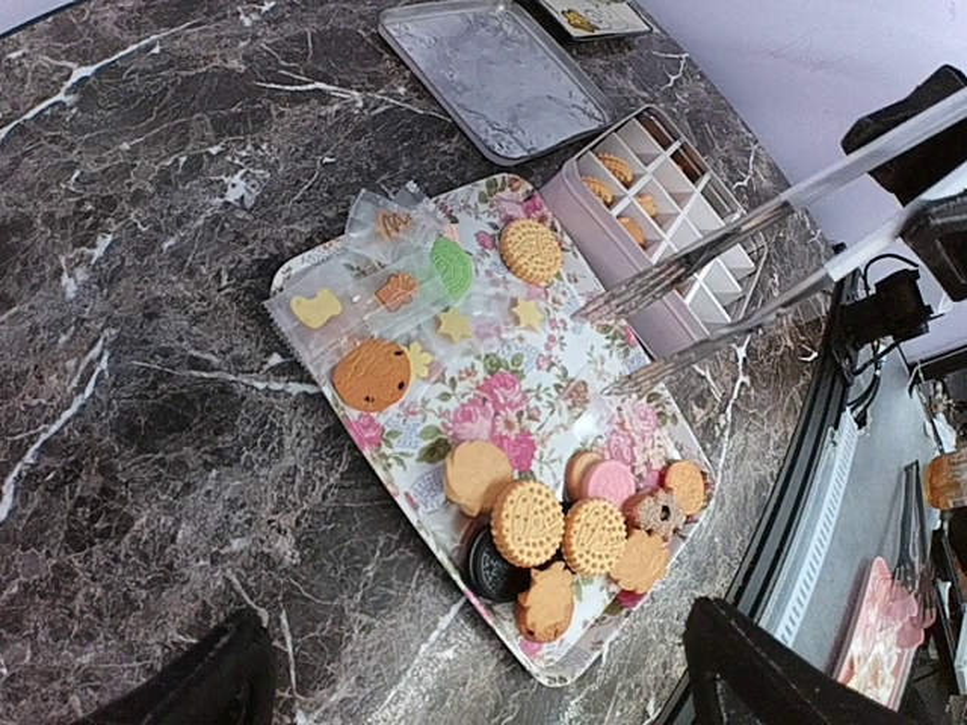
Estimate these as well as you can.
- Which way along the left-right axis of the frame is the green round cookie at pixel column 451, row 263 from the hand?
= left
- If the gripper travels 0.11 m the way it's pointing, do its fingertips stop short of the point level with the green round cookie at pixel column 451, row 263?
= yes
- Is the Euclidean distance from the gripper fingertips to the round tan cookie at pixel column 478, row 475 greater than 0.1 m?
= yes
